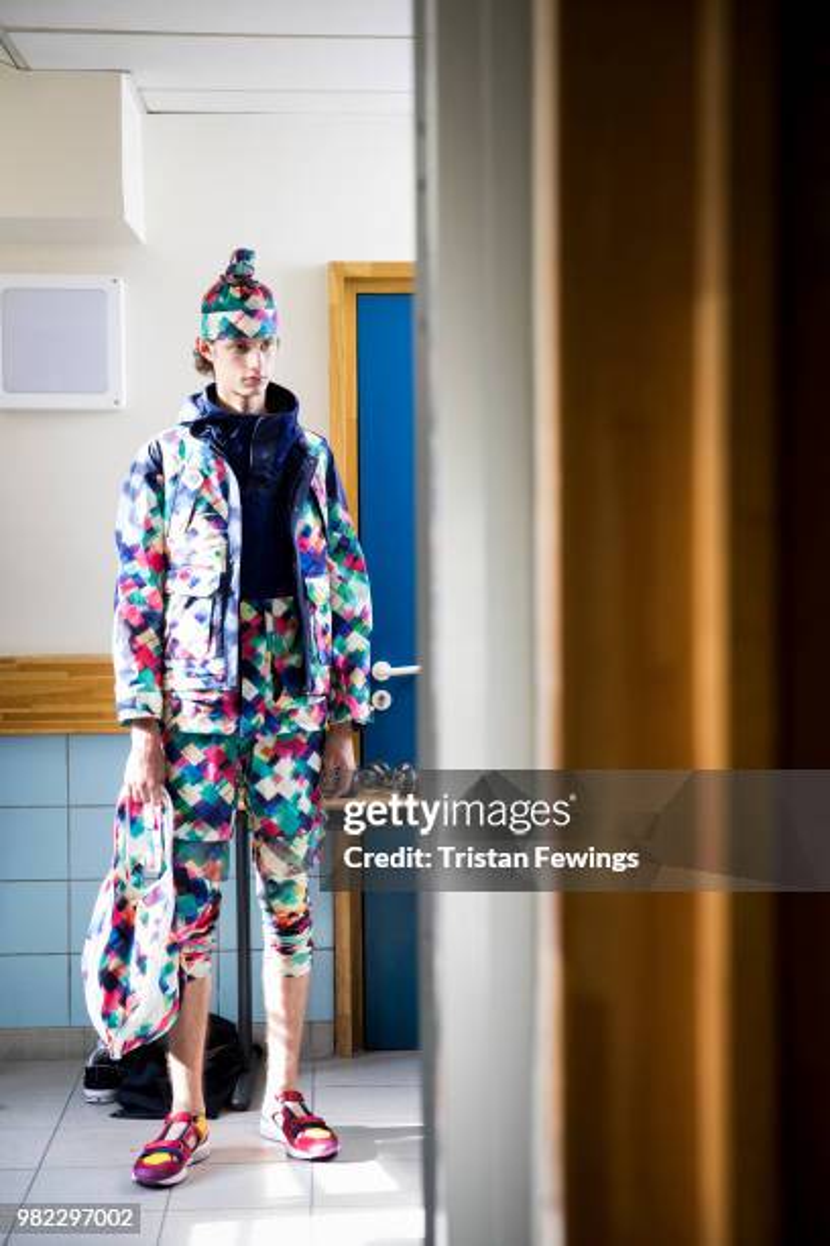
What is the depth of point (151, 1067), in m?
2.775
